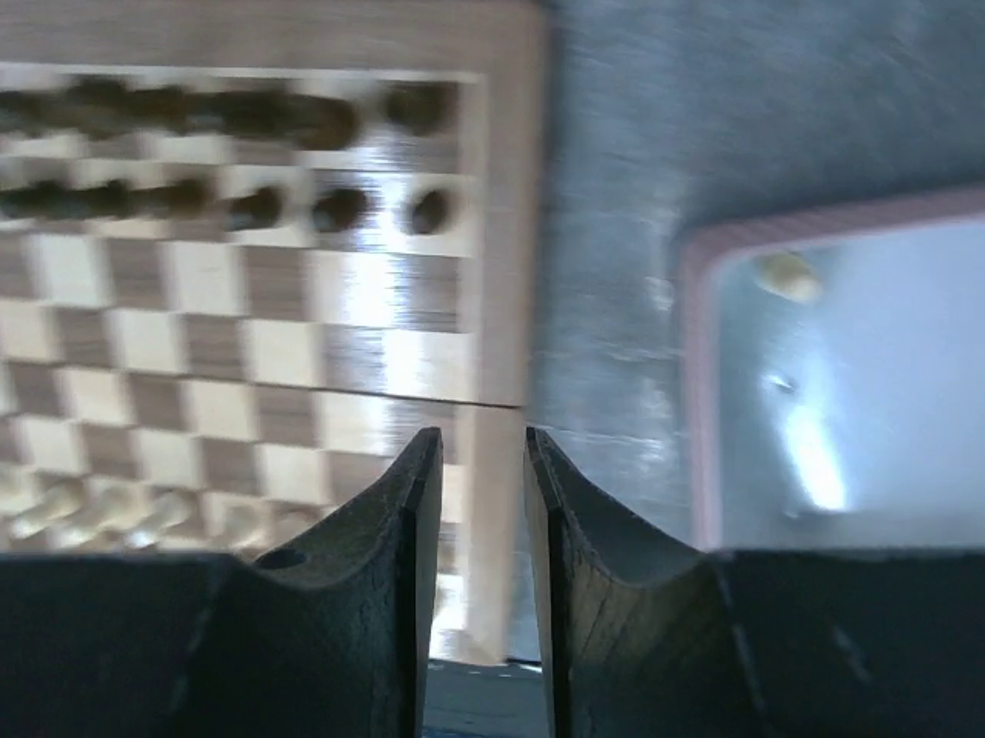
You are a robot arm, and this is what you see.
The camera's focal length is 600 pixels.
remaining end effector advance to the chessboard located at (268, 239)? Reply in plain English. 4.2 inches more.
to reach the chessboard do the jaws go right? (yes/no) no
